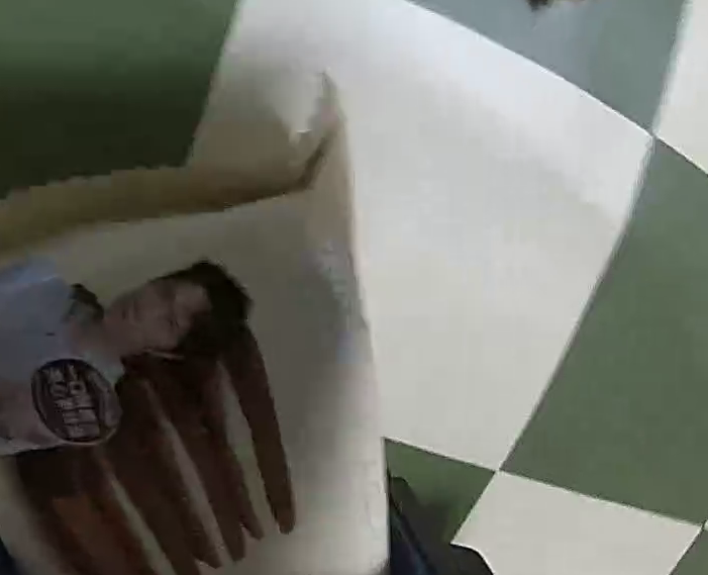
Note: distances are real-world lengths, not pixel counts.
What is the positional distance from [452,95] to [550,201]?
0.027 metres

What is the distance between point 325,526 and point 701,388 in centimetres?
10.5

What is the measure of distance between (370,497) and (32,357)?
0.165ft

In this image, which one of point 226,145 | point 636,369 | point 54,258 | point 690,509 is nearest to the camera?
point 54,258

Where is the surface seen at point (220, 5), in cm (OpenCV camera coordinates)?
(-1.9, -4.6, 9.1)

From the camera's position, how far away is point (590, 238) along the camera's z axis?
11.6 cm

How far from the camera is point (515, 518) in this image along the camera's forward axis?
0.135 m

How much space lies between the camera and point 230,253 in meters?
0.071

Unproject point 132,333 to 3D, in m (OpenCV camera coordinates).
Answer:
(-0.027, 0.006, 0.072)

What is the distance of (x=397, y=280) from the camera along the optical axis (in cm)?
11.1

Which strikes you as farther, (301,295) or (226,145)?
(226,145)

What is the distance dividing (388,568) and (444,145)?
71 mm

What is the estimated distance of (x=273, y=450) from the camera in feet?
0.260

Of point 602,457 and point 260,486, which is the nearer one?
point 260,486

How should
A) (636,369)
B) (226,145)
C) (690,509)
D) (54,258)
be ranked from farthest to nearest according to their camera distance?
(690,509) → (636,369) → (226,145) → (54,258)

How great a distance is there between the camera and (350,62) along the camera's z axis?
0.322 ft

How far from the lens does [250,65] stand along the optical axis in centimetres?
9.5

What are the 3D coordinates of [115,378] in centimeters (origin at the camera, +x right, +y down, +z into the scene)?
(-3.0, 1.1, 7.3)

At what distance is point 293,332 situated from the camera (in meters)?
0.075

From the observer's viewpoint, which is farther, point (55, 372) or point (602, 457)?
point (602, 457)

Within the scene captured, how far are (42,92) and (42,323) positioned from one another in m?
0.044

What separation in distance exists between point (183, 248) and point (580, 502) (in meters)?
0.116

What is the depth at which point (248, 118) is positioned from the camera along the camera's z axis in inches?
3.84
